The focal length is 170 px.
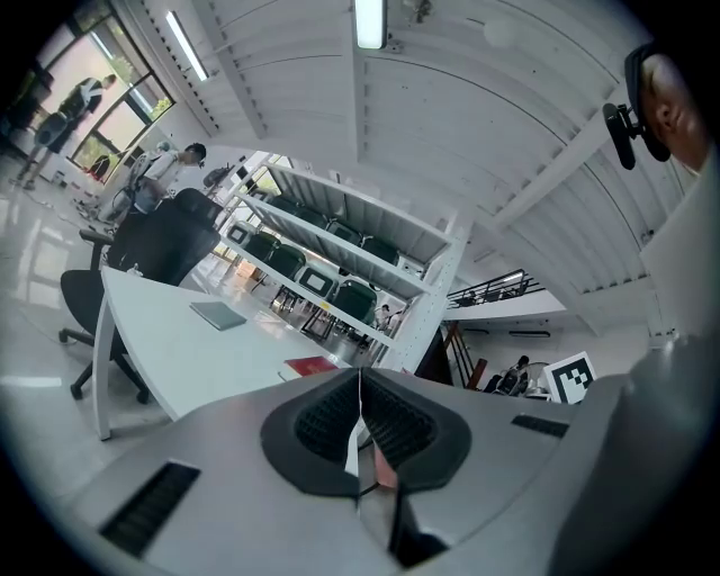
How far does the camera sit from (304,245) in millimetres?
1857

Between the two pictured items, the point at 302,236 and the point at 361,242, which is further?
the point at 302,236

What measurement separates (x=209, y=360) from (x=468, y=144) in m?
2.39

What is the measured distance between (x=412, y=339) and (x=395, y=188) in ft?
6.21

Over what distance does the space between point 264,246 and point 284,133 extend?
7.761 ft

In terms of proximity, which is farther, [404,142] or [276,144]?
[276,144]

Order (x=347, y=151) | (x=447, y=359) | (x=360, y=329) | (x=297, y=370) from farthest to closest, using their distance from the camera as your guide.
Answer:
(x=447, y=359)
(x=347, y=151)
(x=360, y=329)
(x=297, y=370)

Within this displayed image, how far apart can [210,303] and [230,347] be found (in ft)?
0.95

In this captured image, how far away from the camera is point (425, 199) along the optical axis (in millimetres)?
1973

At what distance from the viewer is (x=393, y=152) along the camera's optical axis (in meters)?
1.84

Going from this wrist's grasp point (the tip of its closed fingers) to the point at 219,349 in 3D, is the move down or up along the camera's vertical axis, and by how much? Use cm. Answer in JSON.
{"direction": "down", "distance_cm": 13.6}

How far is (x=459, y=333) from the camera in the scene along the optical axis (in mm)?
5203

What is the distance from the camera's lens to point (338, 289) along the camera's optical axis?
1.28 metres

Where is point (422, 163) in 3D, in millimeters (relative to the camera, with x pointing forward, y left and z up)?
(1787, -788, 1502)

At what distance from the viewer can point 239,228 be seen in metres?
1.47

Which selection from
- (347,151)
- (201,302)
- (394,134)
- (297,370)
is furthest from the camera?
(347,151)

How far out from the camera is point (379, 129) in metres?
1.62

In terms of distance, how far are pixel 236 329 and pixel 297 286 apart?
579mm

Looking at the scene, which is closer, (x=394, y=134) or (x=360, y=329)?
(x=360, y=329)

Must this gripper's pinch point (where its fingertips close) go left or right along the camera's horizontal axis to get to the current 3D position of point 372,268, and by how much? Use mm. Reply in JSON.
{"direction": "right", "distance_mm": 106}

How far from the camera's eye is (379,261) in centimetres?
116.2

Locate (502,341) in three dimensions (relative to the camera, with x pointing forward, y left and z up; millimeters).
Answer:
(4234, -4454, -1780)

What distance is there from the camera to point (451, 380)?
3.96 m

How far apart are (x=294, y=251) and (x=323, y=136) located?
1.98 metres

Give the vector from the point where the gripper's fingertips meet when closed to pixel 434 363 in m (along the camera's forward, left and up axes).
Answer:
(4.322, -2.186, -2.256)

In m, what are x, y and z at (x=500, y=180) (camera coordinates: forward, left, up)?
(1.379, -1.551, 1.144)

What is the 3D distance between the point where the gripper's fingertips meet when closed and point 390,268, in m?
1.07
